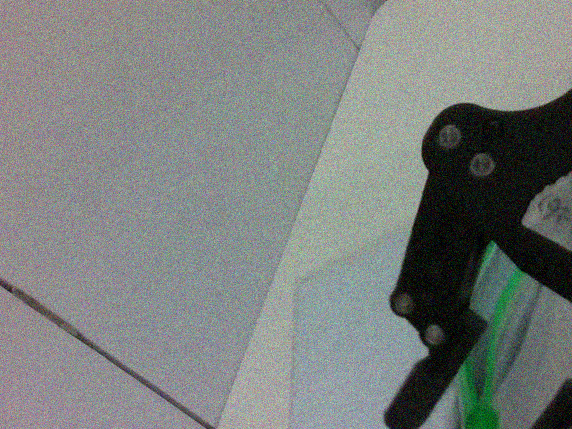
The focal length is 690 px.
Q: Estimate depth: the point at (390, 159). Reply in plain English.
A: Maybe 21.1 inches.
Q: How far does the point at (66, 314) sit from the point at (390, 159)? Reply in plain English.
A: Roughly 10.6 inches in a straight line.
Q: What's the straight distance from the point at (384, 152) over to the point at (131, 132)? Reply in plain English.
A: It's about 8.0 inches.
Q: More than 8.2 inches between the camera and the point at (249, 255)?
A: yes
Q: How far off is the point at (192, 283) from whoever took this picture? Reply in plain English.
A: It's roughly 18.6 inches from the lens.
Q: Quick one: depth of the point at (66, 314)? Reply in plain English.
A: Estimated at 15.6 inches.
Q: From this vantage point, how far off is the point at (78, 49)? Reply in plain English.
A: About 17.3 inches from the camera.
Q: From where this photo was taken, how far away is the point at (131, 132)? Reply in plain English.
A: 18.0 inches.
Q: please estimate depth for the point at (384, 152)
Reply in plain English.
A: Depth: 21.6 inches.
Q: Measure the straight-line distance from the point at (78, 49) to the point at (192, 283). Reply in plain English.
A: I'd say 6.7 inches.
